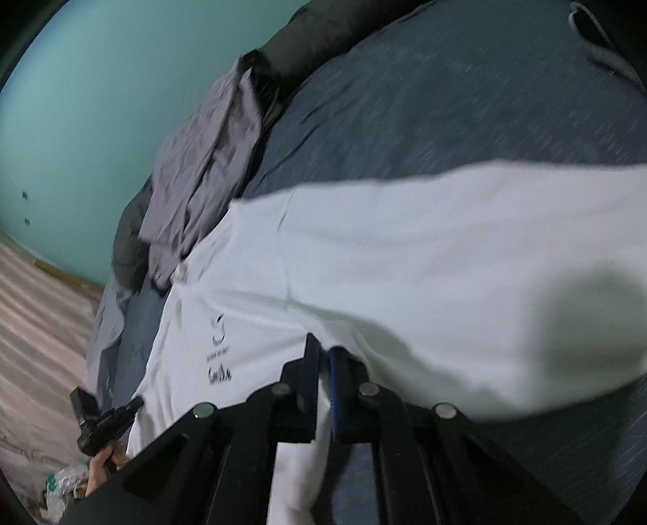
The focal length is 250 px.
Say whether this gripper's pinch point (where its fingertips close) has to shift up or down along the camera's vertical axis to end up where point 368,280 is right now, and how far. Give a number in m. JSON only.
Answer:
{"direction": "up", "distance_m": 0.034}

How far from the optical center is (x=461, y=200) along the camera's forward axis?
0.129 metres

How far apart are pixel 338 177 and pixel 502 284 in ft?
0.595

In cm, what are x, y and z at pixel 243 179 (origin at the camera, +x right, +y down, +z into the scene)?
(-14.3, -17.4, 40.7)

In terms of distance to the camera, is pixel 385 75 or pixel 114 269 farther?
pixel 114 269

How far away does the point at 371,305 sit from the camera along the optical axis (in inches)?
5.58

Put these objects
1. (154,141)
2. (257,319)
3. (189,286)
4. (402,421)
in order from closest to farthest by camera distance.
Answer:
(402,421), (257,319), (189,286), (154,141)

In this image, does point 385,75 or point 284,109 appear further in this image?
point 284,109

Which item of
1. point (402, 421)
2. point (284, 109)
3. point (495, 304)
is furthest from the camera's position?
point (284, 109)

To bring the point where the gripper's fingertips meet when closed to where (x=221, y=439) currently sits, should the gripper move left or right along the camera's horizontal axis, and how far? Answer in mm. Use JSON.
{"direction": "left", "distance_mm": 33}

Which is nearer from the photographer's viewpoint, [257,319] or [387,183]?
[387,183]

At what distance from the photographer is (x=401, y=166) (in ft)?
0.587

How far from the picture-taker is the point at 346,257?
170 millimetres

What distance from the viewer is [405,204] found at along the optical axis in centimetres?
15.9

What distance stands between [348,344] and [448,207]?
0.100 m

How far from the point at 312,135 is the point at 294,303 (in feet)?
0.870

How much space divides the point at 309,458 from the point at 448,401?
0.094 metres

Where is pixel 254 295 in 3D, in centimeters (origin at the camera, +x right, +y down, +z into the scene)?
(-6.5, 1.7, 23.3)

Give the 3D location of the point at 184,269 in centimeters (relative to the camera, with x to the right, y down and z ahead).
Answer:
(-26.1, -1.4, 41.9)

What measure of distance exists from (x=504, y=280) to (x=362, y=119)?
245 millimetres

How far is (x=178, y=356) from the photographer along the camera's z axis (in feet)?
1.018

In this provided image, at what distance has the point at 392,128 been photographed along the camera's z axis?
0.207 meters

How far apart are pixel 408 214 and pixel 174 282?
437 millimetres

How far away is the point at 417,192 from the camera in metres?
0.156

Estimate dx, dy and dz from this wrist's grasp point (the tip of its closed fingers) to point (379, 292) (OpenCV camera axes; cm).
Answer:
(3.1, -2.7, 1.3)

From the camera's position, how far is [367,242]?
16.4 cm

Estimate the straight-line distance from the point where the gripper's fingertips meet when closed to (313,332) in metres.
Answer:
0.023
